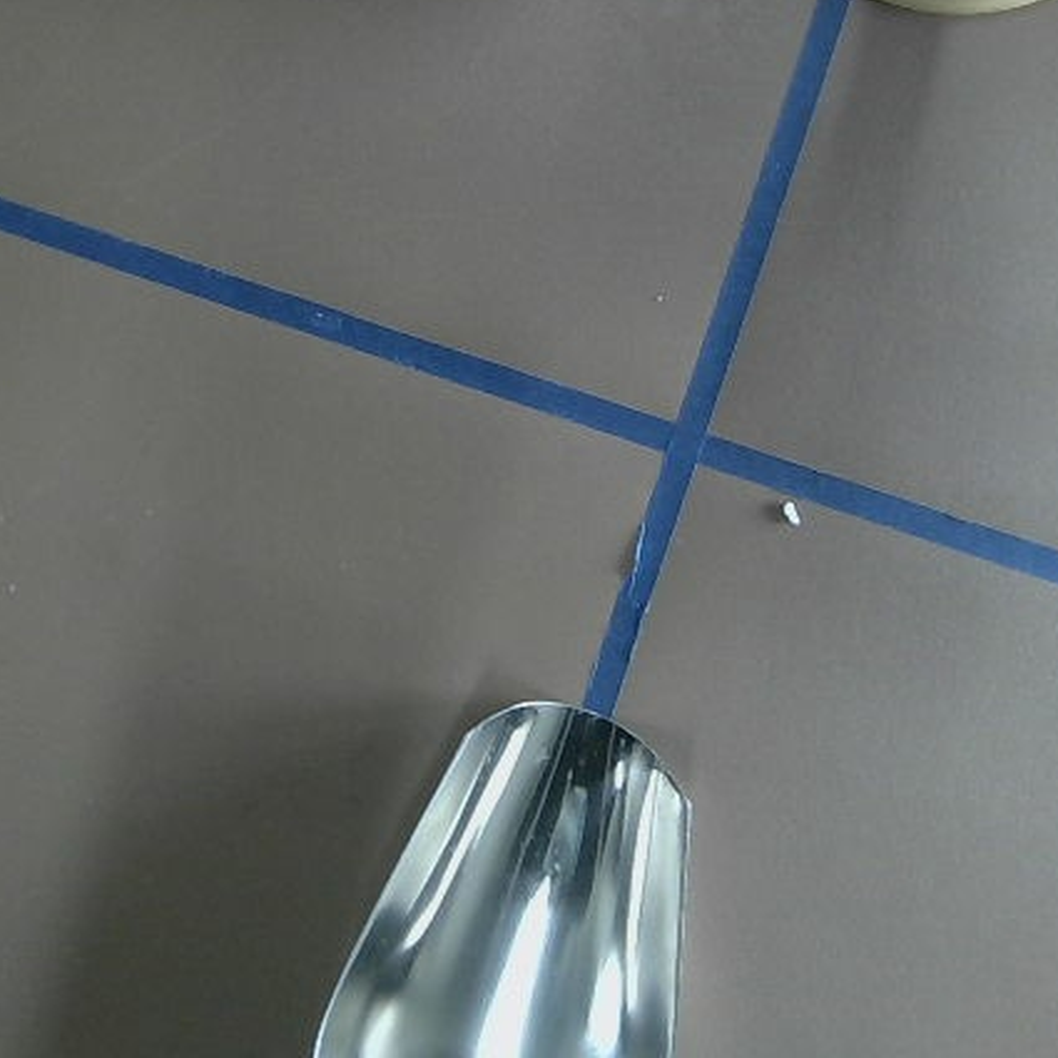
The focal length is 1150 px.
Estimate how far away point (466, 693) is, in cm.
35.9
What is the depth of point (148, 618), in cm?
35.9
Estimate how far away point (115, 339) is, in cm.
36.4
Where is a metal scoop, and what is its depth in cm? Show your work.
Pixel: (524, 932)
Endpoints: (391, 877), (684, 896)
Apparent size = √((684 - 391)² + (896 - 877)²) = 294 px
Physical size ≈ 8.8 cm
Distance = focal length · physical size / apparent size = 1150 · 8.8 / 294 = 34.4 cm
